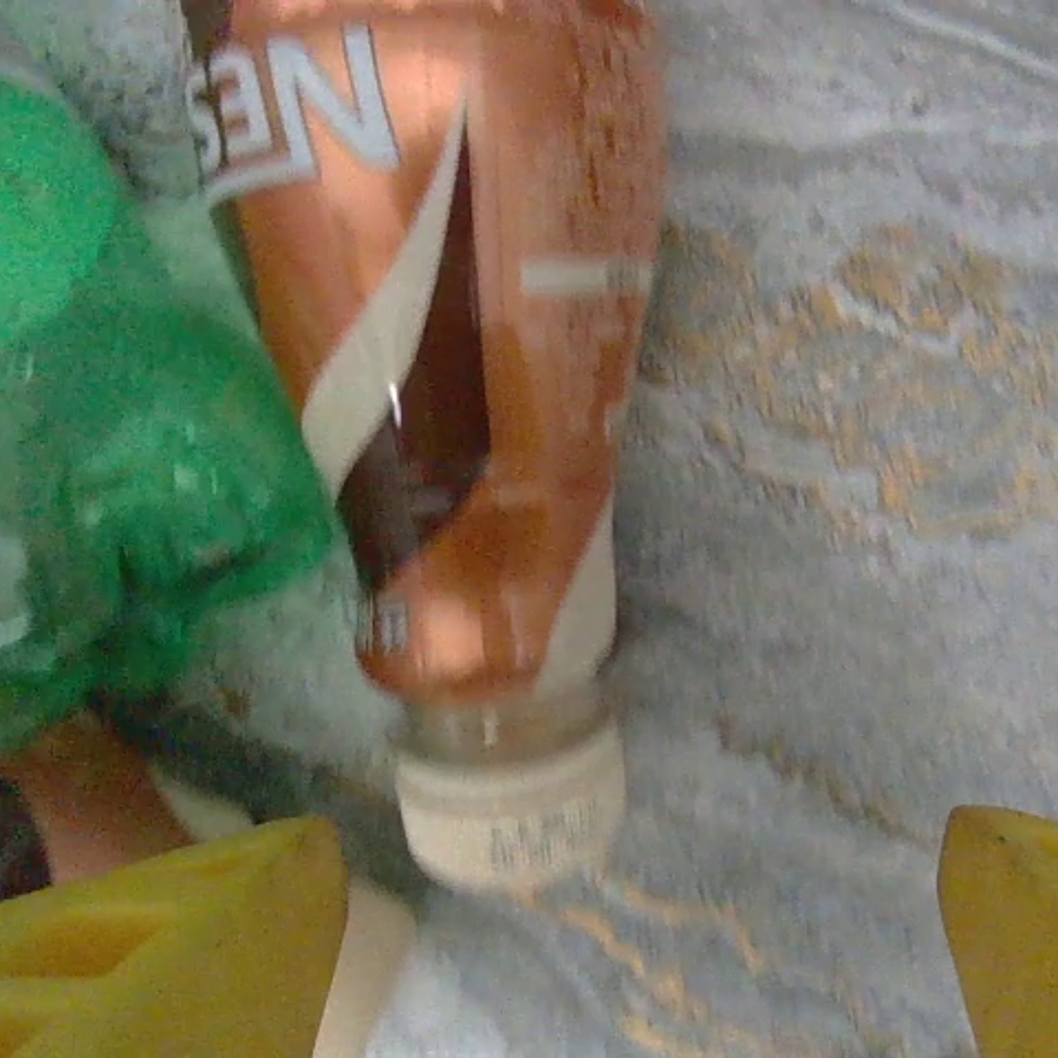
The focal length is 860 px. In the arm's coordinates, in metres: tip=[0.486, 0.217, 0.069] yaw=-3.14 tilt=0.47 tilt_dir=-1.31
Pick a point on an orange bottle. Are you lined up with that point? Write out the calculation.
Orange bottle: at (477, 397)
Where the gripper would land: (677, 751)
Offset right in the image ≈ -0.017 m
Offset up in the image ≈ 0.050 m
Image right, in the arm's axes = (cos(yaw), sin(yaw)) = (cos(-3.14), sin(-3.14)) = (-1.000, -0.002)
Image up, in the arm's axes = (-sin(yaw), cos(yaw)) = (0.002, -1.000)
Move = offset right × image right + offset up × image up = -0.017 × (-1.000, -0.002) + 0.050 × (0.002, -1.000) = (0.017, -0.050) m
New position = tip + move = (0.486, 0.217) + (0.017, -0.050) = (0.503, 0.167) m
Length of the move = √(0.017² + (-0.050)²) = 0.053 m
Lined up (within 0.02 m)? 0.053 ≥ 0.02, so no
